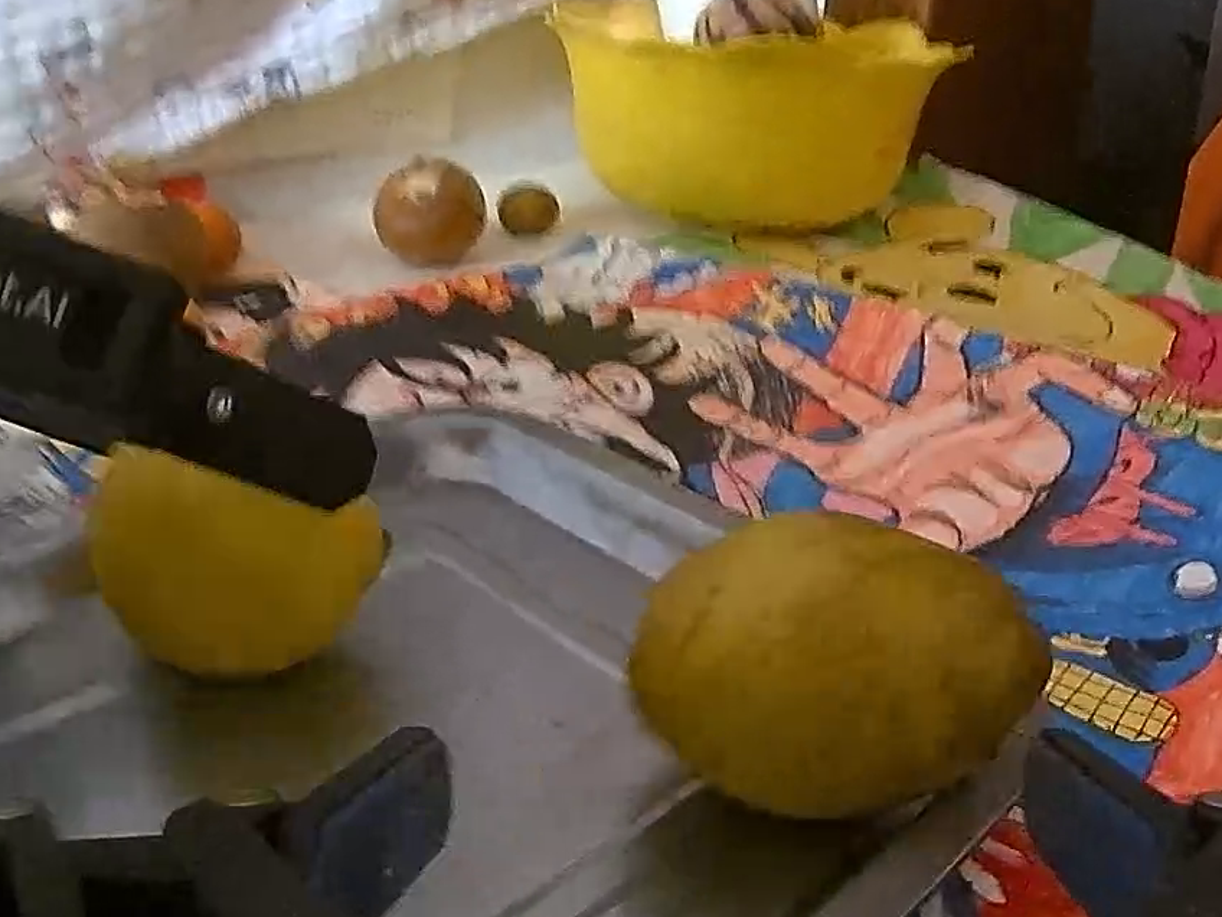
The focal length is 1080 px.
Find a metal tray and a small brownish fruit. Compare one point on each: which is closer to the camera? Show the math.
Metal tray: at (592, 893), depth ≈ 17.3 cm
Small brownish fruit: at (433, 204), depth ≈ 43.9 cm
Compare the depths: 17.3 < 43.9
Closer: metal tray
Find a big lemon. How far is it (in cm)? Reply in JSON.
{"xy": [232, 581], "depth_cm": 18.5}
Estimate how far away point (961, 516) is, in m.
0.29
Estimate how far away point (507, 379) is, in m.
0.35
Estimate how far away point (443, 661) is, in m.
0.23
